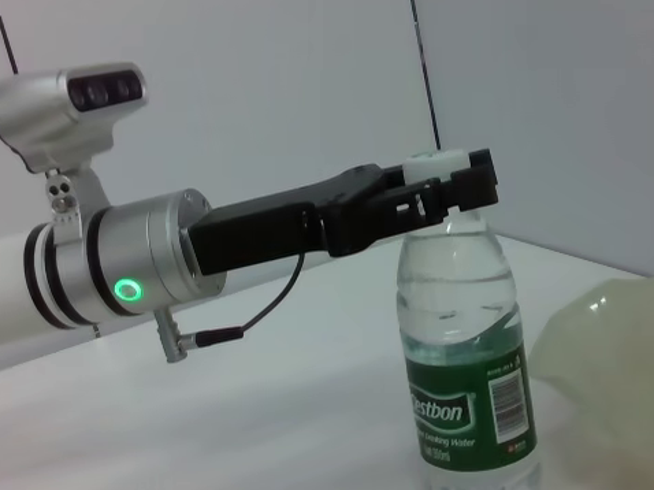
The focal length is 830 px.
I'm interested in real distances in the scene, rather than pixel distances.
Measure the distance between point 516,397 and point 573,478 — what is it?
0.289ft

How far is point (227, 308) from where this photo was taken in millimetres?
831

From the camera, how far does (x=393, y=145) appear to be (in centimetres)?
92.1

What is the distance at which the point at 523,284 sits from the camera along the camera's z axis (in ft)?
2.373

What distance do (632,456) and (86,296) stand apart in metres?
0.295

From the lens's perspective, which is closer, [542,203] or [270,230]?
[270,230]

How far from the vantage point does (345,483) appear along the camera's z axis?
481 millimetres

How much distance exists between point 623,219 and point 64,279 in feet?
1.518

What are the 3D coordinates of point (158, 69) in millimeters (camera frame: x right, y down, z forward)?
(-164, -171, 814)

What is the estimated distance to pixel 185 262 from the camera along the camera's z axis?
1.334ft

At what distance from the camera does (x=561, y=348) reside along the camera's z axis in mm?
473

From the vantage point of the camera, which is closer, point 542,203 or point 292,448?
point 292,448

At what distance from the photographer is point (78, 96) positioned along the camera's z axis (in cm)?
39.8

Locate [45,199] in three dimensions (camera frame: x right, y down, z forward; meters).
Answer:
(-0.263, -0.043, 0.797)

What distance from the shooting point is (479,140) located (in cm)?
85.7

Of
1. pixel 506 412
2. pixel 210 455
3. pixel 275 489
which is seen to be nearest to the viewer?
pixel 506 412

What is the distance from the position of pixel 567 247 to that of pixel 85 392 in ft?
1.465

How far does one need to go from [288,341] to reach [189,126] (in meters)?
0.258

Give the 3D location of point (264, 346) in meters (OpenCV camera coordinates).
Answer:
(-0.053, 0.087, 0.710)

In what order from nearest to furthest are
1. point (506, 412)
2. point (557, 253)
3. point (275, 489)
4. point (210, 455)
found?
point (506, 412) < point (275, 489) < point (210, 455) < point (557, 253)

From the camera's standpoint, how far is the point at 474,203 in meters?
0.369

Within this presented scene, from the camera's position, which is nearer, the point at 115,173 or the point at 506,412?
the point at 506,412

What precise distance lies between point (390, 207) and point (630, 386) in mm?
213
